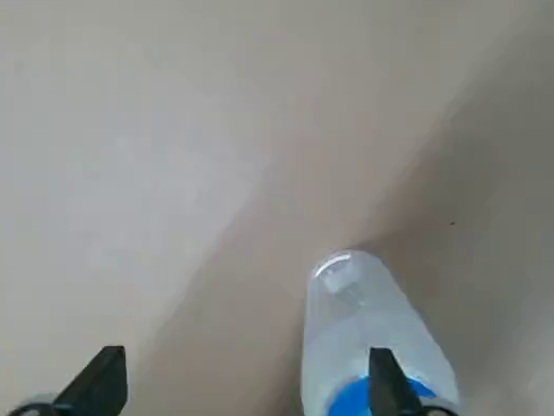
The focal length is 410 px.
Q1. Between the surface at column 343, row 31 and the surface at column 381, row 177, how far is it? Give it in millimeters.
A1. 145

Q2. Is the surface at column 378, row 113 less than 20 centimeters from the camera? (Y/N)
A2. N.

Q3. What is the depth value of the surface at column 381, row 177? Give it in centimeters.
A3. 41.4

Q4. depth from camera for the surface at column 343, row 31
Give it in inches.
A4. 15.8

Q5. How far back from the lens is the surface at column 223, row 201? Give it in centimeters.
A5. 42.9

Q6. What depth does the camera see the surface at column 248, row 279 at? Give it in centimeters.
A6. 43.7

